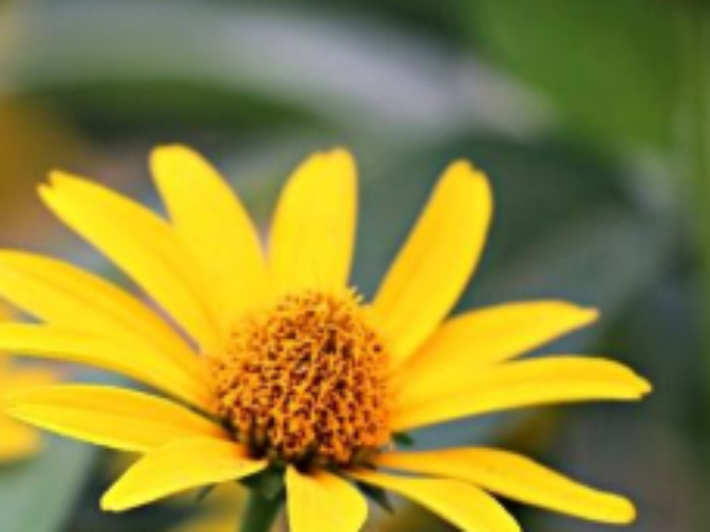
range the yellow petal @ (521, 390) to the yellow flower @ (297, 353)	19mm.
